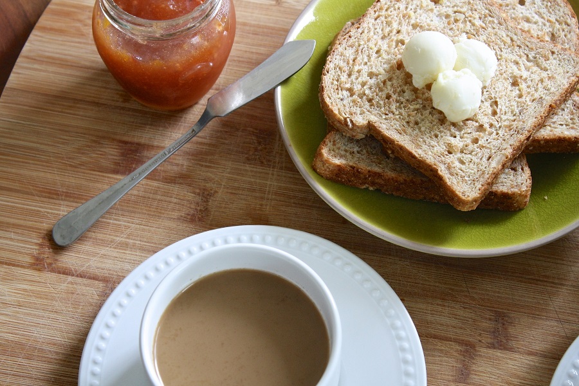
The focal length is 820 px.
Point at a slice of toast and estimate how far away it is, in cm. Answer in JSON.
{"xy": [406, 177], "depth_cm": 39.7}
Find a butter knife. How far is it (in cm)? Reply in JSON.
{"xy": [212, 109], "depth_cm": 42.6}
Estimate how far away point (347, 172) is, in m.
0.395
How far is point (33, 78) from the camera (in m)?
0.447
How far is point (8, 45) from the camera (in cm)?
47.7
